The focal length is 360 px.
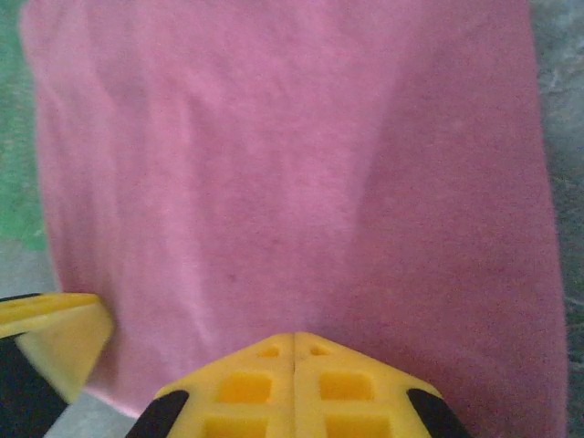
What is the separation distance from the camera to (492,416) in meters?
0.085

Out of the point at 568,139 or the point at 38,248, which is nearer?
the point at 568,139

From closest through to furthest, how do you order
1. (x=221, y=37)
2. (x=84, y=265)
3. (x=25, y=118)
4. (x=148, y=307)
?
(x=221, y=37)
(x=148, y=307)
(x=84, y=265)
(x=25, y=118)

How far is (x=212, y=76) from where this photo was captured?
13.3 centimetres

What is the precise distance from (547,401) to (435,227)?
4.6 centimetres

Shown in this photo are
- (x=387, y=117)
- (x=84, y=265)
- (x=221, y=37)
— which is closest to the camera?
(x=387, y=117)

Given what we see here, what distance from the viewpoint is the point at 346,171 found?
103 mm

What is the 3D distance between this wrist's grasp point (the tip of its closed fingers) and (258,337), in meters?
0.033

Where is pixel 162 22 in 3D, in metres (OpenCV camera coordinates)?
(-0.055, -0.081, 0.147)

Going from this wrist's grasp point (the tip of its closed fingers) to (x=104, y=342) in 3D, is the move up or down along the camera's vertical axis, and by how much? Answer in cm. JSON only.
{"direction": "down", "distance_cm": 2.5}

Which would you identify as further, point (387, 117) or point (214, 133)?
point (214, 133)

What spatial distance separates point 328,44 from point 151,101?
88 millimetres

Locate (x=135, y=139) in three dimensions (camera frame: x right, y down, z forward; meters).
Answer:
(-0.074, -0.035, 0.163)

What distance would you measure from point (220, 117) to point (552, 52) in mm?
100

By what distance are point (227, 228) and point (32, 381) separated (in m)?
0.099

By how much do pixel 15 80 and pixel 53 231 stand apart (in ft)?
0.448

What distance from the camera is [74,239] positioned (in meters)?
0.204

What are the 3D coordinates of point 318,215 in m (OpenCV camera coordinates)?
(0.007, 0.000, 0.110)

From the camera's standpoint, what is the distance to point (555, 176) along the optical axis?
0.077m

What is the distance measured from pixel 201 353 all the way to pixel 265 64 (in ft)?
0.366

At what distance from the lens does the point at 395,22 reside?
0.094 m

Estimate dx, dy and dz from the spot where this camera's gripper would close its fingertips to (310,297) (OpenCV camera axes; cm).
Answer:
(0.4, -1.0, 1.9)

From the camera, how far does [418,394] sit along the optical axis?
0.202 ft

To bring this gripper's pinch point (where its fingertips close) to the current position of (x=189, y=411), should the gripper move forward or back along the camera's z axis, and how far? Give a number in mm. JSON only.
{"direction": "back", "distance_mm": 35}

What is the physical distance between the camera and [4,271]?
0.325 m

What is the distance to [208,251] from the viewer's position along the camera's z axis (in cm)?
13.6

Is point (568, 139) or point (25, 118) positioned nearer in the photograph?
point (568, 139)
